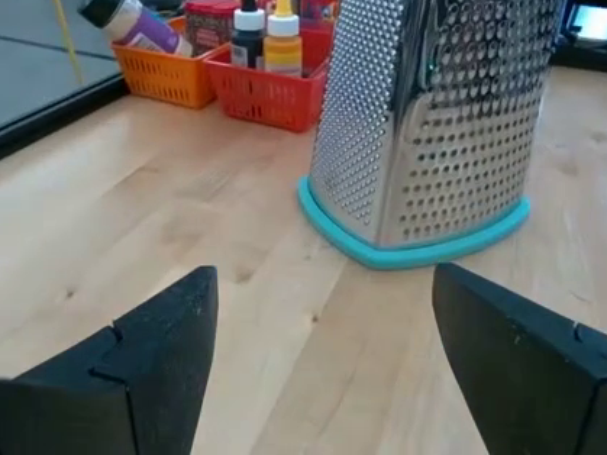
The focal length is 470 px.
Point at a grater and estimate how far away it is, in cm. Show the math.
Location: (412, 199)
Edge pixels: (328, 75), (538, 113)
Size in pixels = sqrt((538 - 328)**2 + (113 - 75)**2) = 213 px
True size ~ 12.9 cm
Distance from the camera = focal length * true size / size in pixels = 470 * 12.9 / 213 = 28.5 cm
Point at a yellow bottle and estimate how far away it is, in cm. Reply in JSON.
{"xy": [283, 39], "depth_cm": 41.4}
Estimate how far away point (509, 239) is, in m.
0.31
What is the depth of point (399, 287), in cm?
27.3
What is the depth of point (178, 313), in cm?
7.9
